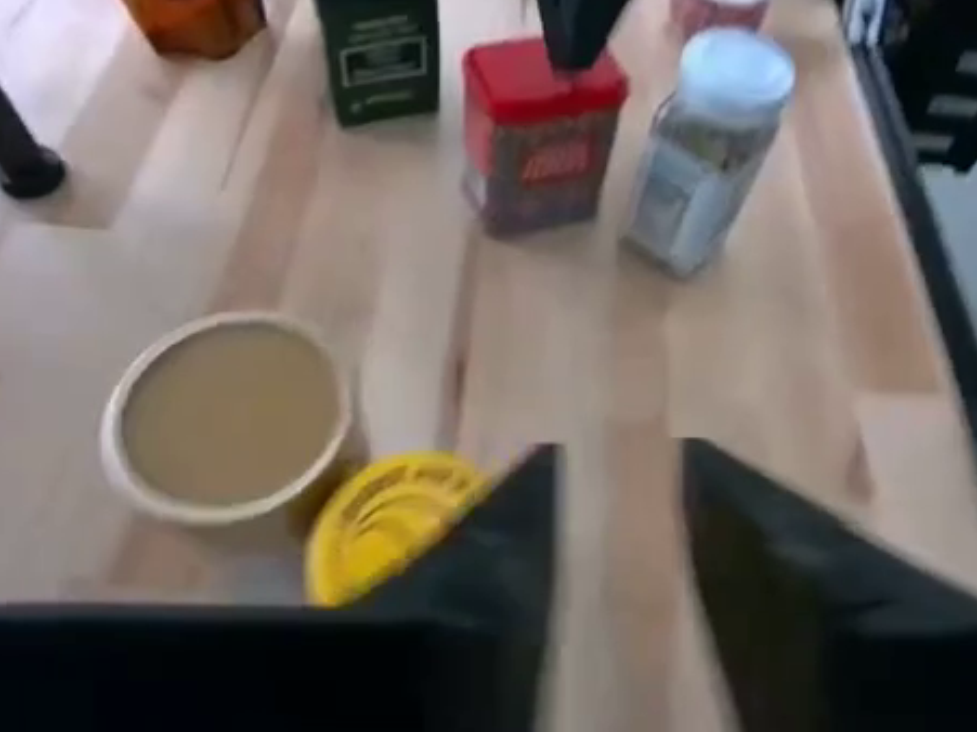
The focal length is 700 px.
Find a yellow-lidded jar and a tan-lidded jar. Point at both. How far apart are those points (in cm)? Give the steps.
Yellow-lidded jar: pixel (395, 536), depth ≈ 15.8 cm
Tan-lidded jar: pixel (230, 410), depth ≈ 16.9 cm
Difference across the image ≈ 5.0 cm
Depth difference = 16.9 − 15.8 = 1.1 cm
Total distance = √(difference across the image² + depth difference²) = √(5.0² + 1.1²) = 5.1 cm
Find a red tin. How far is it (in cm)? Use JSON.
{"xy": [540, 131], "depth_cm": 29.6}
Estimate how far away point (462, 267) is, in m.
0.338
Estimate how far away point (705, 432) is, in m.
0.305
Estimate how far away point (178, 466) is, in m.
0.160
